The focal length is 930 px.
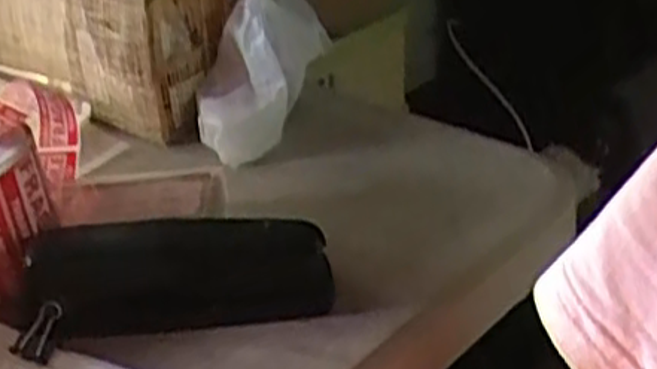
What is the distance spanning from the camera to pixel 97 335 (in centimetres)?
47.4

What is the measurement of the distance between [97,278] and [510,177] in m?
0.28

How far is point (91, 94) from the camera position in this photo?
729mm

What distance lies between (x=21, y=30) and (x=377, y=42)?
504 millimetres

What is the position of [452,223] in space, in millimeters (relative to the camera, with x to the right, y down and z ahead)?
(73, 23, 550)

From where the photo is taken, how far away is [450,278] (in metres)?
0.50

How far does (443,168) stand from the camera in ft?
1.99

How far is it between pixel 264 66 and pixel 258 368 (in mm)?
254

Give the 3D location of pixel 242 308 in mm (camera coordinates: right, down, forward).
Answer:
(-44, 64, 475)

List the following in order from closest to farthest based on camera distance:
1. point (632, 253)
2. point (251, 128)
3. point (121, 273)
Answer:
point (632, 253), point (121, 273), point (251, 128)

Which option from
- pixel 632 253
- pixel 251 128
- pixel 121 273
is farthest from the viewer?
pixel 251 128

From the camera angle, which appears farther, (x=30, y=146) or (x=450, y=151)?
(x=450, y=151)

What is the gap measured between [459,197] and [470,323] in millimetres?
104

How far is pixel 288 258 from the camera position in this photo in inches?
18.90

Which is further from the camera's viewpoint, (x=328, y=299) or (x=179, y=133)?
(x=179, y=133)

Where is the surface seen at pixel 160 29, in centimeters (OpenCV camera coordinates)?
(-11.7, -10.8, 64.2)

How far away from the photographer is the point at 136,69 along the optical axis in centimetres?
63.4

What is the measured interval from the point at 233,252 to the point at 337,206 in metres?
0.11

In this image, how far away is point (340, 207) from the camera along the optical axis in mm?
563

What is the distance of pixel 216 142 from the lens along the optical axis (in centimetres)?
62.7

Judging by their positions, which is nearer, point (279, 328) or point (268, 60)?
point (279, 328)

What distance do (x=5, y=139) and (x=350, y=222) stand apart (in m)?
0.20

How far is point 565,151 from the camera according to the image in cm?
153.7
